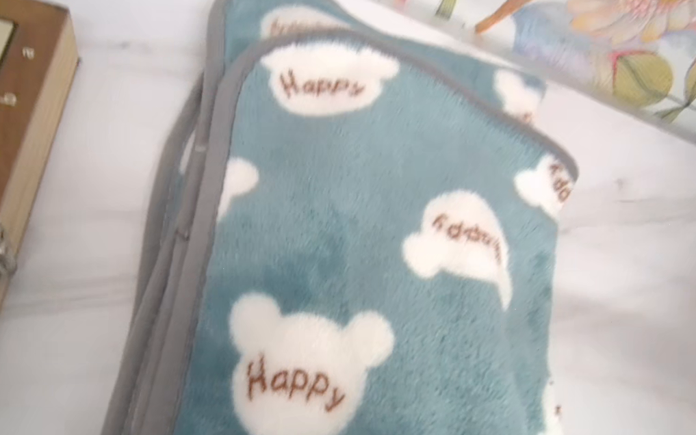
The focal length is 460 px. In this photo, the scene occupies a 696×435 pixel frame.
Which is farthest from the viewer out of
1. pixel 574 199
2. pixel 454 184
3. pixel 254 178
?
pixel 574 199

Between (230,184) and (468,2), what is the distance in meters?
0.290

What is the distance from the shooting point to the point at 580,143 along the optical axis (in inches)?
14.42

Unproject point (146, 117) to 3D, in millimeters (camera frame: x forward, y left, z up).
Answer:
(244, 107, 47)

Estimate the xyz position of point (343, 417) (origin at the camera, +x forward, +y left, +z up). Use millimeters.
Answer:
(163, 2, -70)

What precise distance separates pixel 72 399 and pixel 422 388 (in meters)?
0.140

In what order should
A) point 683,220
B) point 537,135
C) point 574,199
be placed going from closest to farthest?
point 537,135, point 574,199, point 683,220

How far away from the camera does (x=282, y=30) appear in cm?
26.5

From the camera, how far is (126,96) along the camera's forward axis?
0.246 metres

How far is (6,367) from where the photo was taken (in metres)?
0.167

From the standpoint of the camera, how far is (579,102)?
0.392 metres

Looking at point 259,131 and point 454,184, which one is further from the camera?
point 454,184

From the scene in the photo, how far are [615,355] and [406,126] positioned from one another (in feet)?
0.597

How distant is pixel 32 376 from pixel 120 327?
0.120 feet

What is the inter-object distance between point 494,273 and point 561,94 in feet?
0.724

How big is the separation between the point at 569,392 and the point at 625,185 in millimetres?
177

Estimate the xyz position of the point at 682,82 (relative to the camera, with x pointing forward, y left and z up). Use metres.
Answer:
(0.445, -0.295, 0.108)

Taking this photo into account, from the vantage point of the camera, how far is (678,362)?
29.5 centimetres

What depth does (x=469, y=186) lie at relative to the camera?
0.250 m

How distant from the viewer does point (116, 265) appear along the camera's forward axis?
202mm

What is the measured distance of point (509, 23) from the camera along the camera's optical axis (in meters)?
0.416

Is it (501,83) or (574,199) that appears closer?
(501,83)

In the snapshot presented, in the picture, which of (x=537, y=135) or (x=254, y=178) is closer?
(x=254, y=178)
